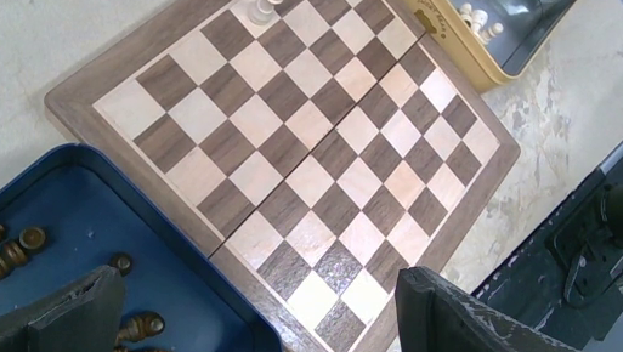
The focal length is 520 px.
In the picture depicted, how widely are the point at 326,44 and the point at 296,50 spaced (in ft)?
0.09

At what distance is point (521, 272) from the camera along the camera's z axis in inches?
19.22

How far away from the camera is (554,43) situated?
590mm

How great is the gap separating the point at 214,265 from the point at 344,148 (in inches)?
5.36

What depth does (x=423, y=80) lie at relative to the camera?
0.46 metres

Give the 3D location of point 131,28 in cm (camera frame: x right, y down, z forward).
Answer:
(-12.9, -10.5, 37.1)

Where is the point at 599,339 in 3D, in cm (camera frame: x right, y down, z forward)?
(27.8, 15.8, 50.7)

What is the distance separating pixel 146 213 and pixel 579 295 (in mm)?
414

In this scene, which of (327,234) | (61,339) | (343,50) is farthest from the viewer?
(343,50)

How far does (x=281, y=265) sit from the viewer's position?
358 millimetres

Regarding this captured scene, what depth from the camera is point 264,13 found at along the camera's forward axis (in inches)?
15.60

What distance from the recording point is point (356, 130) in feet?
1.35

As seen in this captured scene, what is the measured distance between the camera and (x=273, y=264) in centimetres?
35.6

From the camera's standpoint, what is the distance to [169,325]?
1.104 feet

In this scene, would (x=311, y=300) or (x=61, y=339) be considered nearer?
(x=61, y=339)

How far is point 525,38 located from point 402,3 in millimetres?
160

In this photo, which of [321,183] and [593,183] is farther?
[593,183]

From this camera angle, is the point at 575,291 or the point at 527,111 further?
the point at 527,111

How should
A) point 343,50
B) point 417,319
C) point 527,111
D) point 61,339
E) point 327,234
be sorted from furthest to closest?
point 527,111 → point 343,50 → point 327,234 → point 417,319 → point 61,339

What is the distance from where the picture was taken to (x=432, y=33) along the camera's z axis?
1.543ft

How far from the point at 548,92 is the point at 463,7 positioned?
13.9 cm

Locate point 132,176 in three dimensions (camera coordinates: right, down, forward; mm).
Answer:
(-113, 1, 326)

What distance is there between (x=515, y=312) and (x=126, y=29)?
403 mm
